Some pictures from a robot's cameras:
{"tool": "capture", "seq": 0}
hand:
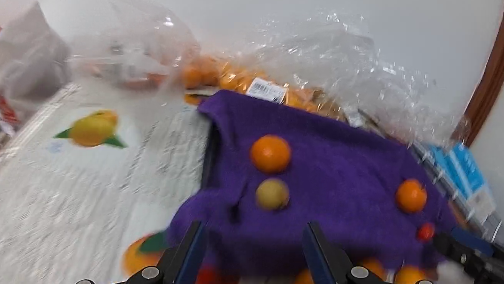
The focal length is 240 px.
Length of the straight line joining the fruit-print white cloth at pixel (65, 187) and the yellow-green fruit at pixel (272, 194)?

0.179 m

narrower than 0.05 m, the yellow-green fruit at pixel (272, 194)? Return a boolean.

True

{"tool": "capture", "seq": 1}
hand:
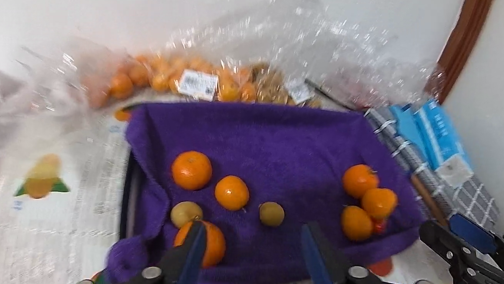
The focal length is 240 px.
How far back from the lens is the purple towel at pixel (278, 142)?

0.309 m

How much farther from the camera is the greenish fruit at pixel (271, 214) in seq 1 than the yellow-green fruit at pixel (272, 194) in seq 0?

0.031 m

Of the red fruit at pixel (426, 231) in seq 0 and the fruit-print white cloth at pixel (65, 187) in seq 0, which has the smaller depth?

The fruit-print white cloth

